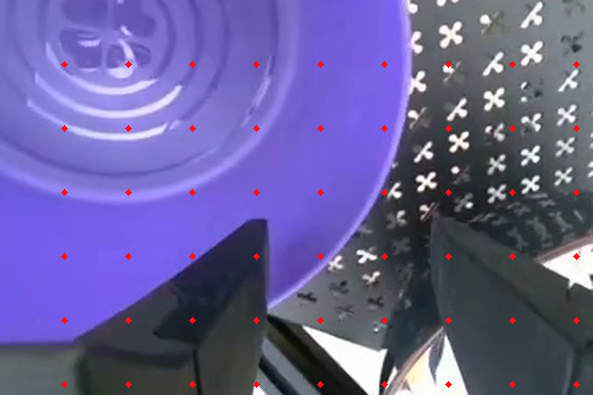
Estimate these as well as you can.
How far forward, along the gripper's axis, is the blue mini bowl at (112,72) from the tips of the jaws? 38 mm.
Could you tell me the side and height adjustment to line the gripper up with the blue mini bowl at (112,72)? Left by 61 mm, then up by 30 mm.
